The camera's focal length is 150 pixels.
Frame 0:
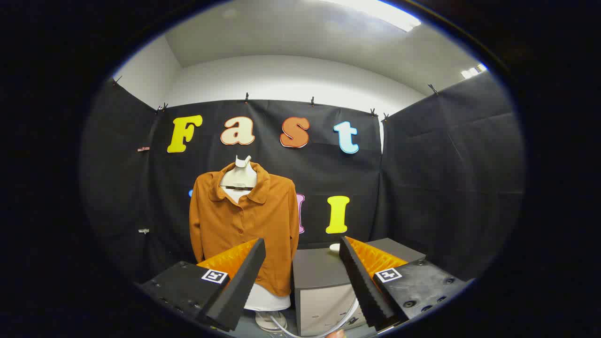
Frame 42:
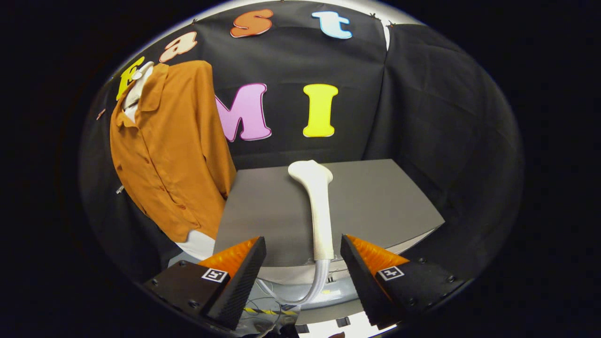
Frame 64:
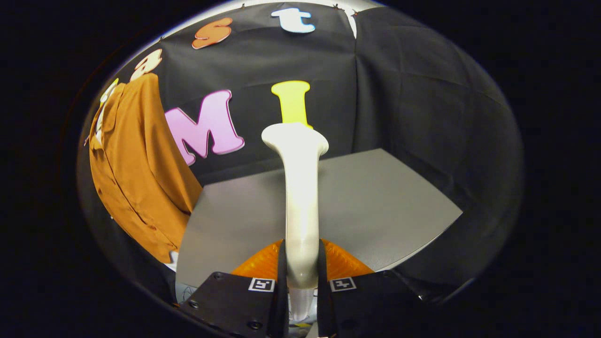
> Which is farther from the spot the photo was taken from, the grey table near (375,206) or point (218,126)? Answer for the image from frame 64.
point (218,126)
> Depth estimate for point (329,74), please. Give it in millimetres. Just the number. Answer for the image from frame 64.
553
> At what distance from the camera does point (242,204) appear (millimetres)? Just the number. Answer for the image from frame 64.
270
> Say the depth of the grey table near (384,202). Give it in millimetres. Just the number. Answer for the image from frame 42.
318
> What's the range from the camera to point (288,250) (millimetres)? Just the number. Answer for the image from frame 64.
113
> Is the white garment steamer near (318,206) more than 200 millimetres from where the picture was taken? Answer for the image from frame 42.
yes
